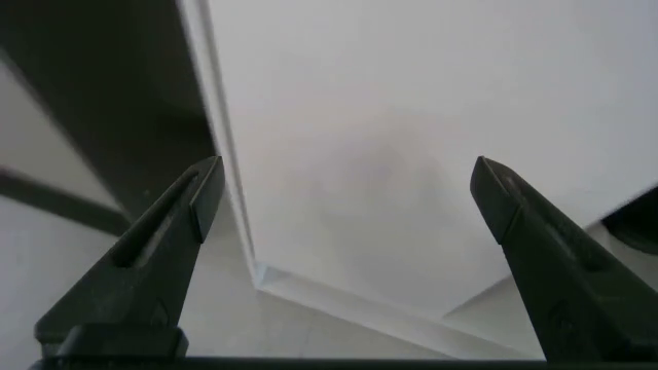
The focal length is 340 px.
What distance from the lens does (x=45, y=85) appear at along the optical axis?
0.791ft

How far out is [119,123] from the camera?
304 millimetres

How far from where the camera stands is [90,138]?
28.7 centimetres

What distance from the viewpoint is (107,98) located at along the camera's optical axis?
28.0 centimetres

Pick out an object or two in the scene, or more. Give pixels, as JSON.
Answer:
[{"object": "closed white door", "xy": [411, 153]}]

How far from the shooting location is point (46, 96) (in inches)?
9.66

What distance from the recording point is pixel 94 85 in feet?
0.874

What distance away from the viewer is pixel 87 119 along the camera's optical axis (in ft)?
0.905

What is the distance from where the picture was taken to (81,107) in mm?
267

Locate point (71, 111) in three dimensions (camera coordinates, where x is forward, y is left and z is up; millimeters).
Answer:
(264, 203, 58)
